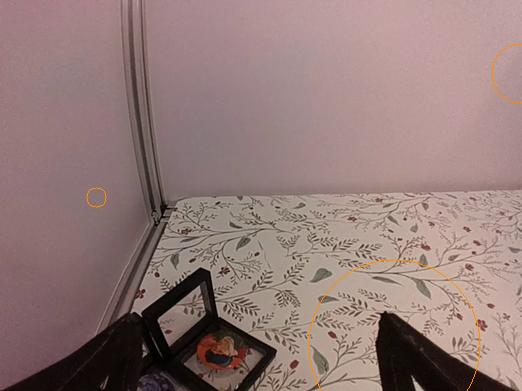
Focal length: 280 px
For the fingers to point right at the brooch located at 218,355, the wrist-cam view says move down.
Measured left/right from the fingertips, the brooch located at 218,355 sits 3.5cm to the left.
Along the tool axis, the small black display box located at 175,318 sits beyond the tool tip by 11.6cm.
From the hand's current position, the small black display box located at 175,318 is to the left.
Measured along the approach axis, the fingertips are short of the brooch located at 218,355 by 6.7cm.
